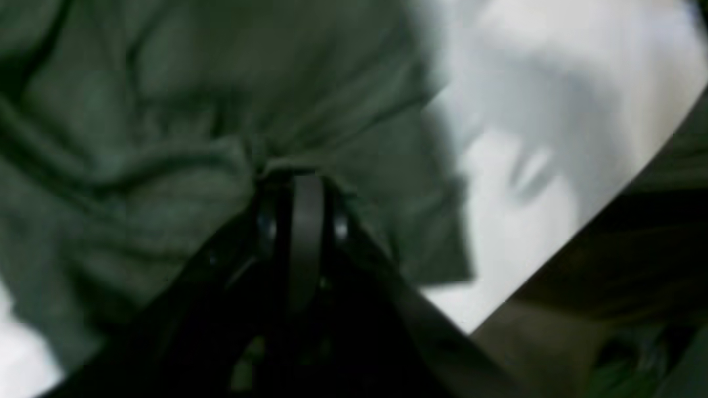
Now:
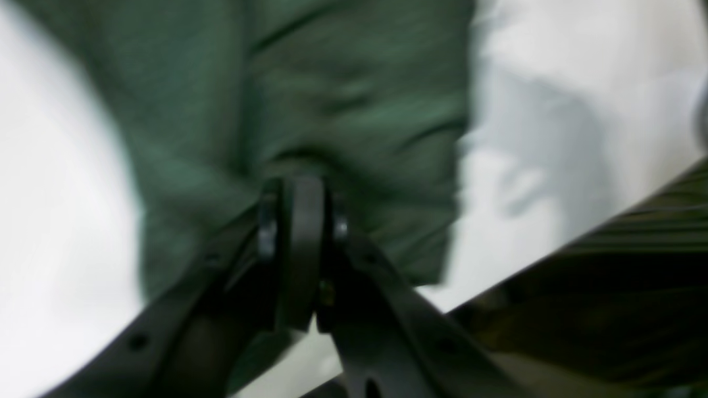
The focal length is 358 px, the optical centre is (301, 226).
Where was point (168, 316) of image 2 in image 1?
on the gripper
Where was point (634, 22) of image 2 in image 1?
out of view
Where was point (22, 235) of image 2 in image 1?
out of view
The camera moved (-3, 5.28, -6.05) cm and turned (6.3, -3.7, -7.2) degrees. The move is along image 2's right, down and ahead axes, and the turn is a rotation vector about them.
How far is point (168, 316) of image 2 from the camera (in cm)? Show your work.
Same point in image 1: it moves with the camera, so can't triangulate
Estimated depth ≈ 6.6 cm
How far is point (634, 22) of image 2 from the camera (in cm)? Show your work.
Same point in image 1: out of view, so can't triangulate
Estimated depth ≈ 30.8 cm
